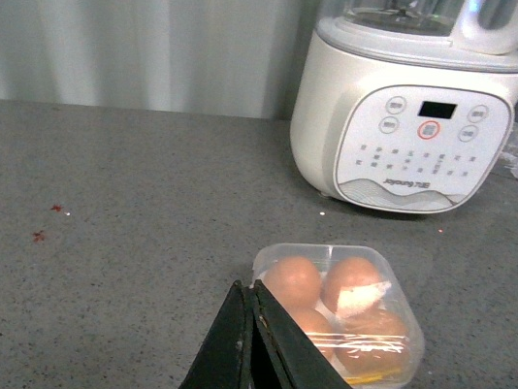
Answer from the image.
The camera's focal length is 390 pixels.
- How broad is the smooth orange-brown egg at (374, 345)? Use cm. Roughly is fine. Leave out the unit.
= 4
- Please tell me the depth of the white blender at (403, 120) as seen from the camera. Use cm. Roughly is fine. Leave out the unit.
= 35
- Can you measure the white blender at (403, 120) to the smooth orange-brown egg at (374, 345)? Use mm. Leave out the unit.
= 224
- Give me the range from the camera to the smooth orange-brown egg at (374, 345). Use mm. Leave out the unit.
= 225
